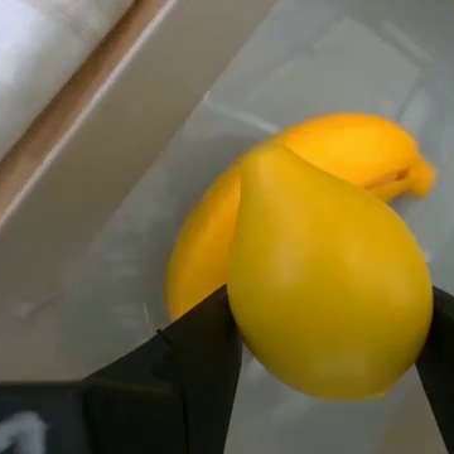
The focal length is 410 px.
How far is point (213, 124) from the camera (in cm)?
13.0
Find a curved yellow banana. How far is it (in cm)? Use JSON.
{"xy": [355, 145], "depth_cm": 11.1}
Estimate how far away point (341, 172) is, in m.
0.11
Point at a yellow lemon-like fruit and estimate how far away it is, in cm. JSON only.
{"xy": [329, 288], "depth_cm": 7.3}
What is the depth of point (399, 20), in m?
0.14
